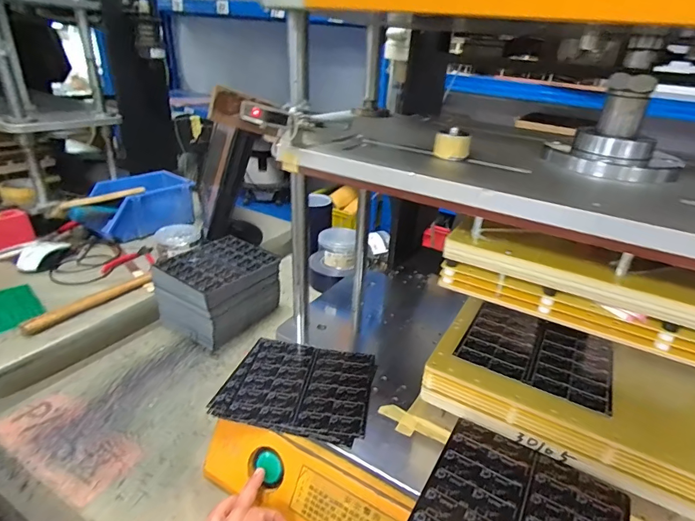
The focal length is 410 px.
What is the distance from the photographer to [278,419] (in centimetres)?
48.2

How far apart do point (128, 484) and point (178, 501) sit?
7.4 centimetres

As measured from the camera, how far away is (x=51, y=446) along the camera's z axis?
21.17 inches

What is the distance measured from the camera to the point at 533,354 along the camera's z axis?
0.46 metres

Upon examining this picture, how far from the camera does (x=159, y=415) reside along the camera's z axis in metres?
0.58

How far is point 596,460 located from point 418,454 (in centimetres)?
17.8

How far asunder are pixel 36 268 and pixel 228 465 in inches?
24.73

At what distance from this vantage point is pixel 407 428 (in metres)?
0.48

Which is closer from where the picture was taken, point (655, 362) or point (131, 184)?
point (655, 362)

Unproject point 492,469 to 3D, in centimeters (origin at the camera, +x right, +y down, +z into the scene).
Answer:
(14.0, 20.1, 38.5)

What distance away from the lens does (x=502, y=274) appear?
1.221 feet

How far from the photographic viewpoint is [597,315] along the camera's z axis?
1.113 ft

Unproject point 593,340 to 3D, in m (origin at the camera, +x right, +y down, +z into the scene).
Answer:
(0.307, 0.100, 0.492)

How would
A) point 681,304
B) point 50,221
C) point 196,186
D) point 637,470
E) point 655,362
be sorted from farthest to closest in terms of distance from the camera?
point 196,186 → point 50,221 → point 655,362 → point 637,470 → point 681,304

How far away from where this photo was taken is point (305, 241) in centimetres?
58.8

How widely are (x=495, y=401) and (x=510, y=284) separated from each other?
5.25 inches

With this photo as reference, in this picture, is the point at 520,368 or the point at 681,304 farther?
the point at 520,368

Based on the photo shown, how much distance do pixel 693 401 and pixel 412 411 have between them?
29.7 cm

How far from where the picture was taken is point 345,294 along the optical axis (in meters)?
0.75

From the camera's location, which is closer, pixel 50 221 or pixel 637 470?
pixel 637 470

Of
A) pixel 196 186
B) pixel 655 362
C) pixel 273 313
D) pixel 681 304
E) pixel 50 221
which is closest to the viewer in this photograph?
pixel 681 304

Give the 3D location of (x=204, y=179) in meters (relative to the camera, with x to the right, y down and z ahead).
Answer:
(-0.360, -0.205, 1.076)

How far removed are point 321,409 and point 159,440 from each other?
218mm
